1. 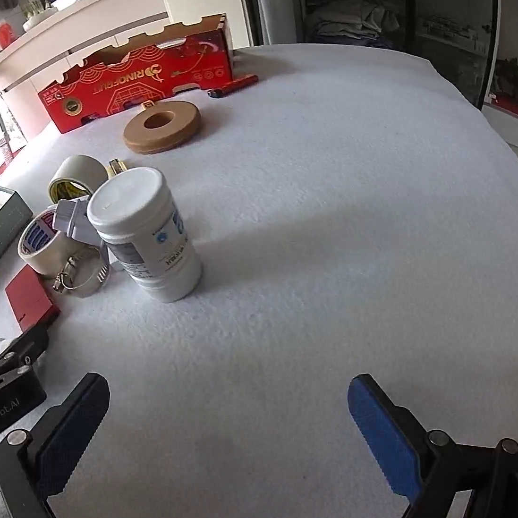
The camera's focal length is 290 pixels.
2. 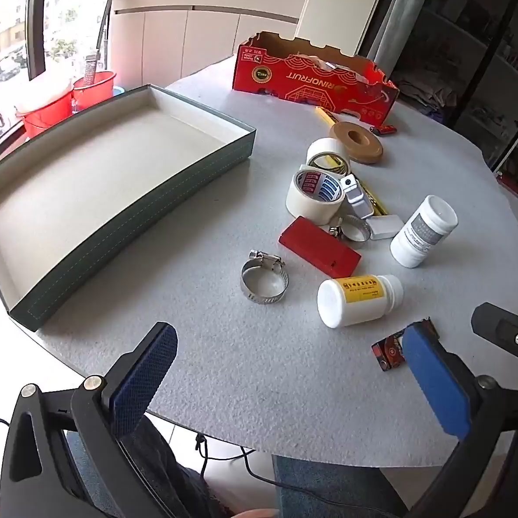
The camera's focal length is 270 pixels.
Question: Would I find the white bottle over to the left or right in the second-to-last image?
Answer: left

